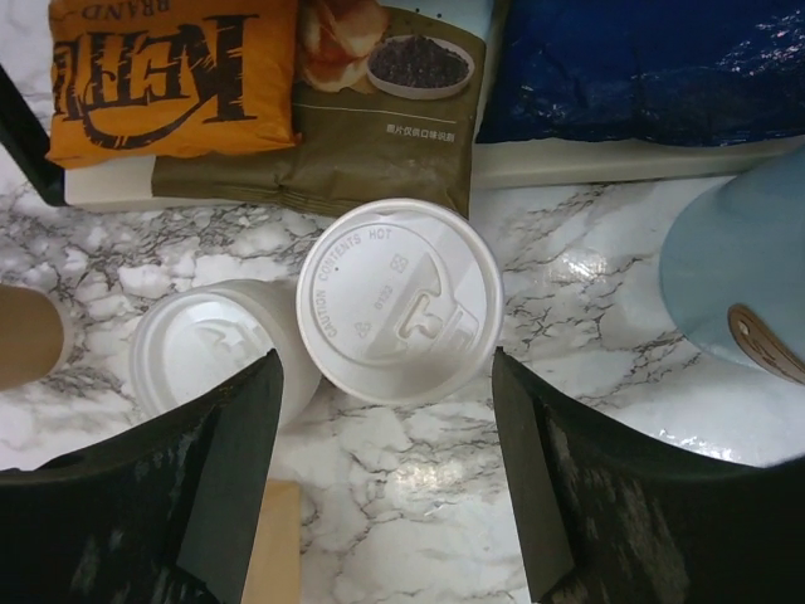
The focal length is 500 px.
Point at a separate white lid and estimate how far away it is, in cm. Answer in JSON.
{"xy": [400, 290], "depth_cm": 20.3}
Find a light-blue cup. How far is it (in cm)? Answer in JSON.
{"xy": [733, 251], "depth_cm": 19.3}
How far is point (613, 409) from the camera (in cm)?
28.2
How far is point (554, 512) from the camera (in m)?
0.09
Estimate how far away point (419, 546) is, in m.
0.30
